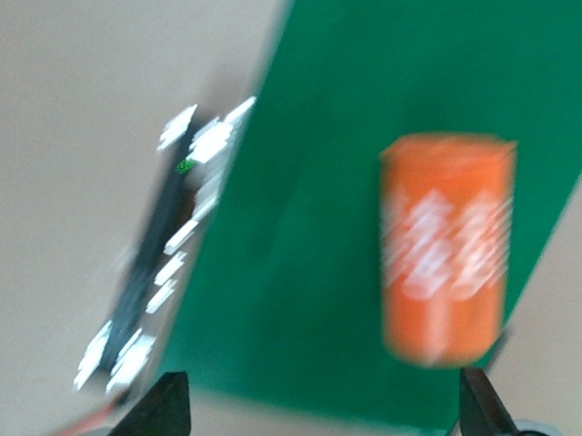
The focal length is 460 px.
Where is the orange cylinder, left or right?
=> right
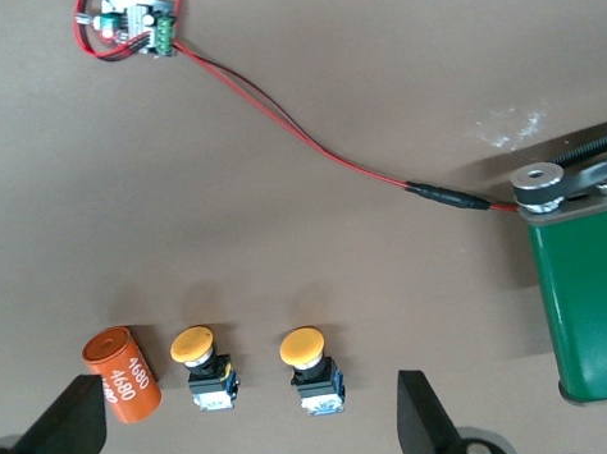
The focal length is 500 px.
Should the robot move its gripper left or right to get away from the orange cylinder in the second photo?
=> right
